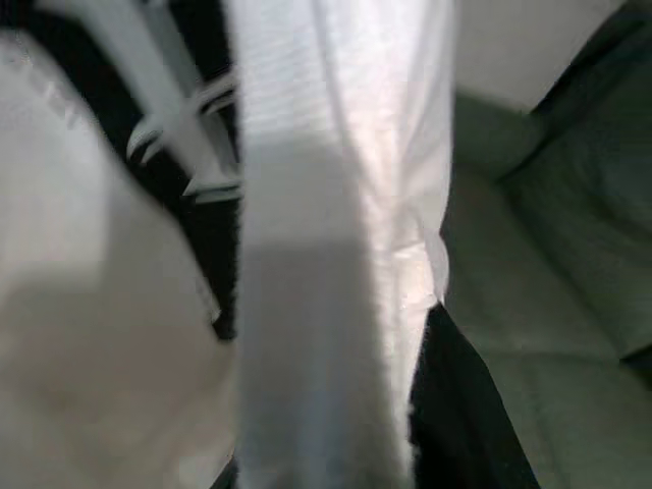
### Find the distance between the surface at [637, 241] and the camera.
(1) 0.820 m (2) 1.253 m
(1)

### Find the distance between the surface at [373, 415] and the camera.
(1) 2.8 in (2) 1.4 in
(1)

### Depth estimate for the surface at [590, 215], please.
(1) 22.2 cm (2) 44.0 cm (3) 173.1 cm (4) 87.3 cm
(4)

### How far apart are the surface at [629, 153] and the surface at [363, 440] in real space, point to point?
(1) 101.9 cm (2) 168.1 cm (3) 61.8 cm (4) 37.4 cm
(1)

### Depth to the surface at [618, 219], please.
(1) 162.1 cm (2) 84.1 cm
(2)

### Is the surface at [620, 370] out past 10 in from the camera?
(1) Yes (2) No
(1)

